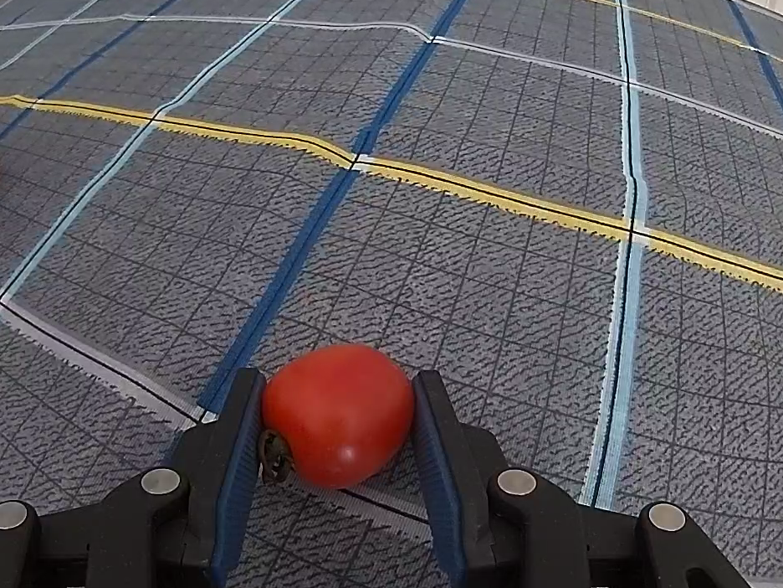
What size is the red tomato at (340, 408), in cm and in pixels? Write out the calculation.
Real span ≈ 2.9 cm
Endpoints: (304, 356), (381, 467)
Apparent span = √((381 − 304)² + (467 − 356)²) = 135 px
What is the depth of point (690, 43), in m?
0.245
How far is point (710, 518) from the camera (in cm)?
9.3
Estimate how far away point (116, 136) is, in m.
0.226
